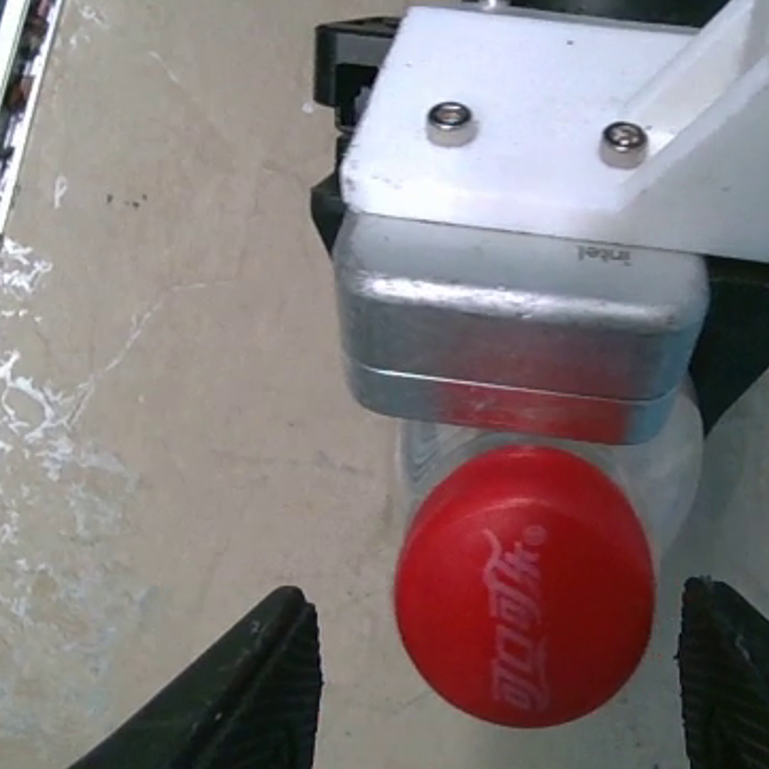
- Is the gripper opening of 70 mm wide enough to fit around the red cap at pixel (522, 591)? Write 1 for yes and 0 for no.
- 1
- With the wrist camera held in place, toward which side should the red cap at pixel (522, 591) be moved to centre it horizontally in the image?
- left
